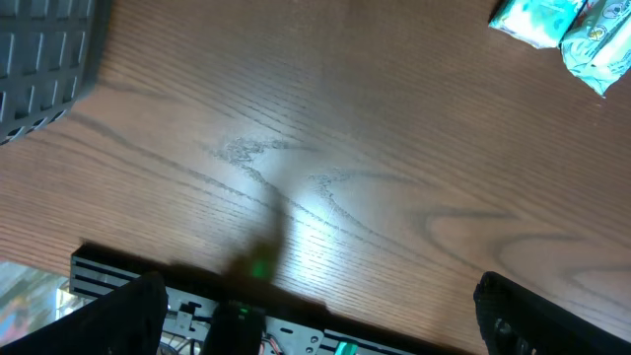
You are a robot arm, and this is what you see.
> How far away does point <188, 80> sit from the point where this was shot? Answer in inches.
11.8 inches
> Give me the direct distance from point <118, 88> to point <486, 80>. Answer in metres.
0.346 metres
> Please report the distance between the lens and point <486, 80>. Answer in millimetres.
290 millimetres
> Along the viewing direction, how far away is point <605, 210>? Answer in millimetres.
334 millimetres
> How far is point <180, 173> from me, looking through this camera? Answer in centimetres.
33.8 centimetres
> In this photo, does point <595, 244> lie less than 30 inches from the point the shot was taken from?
yes
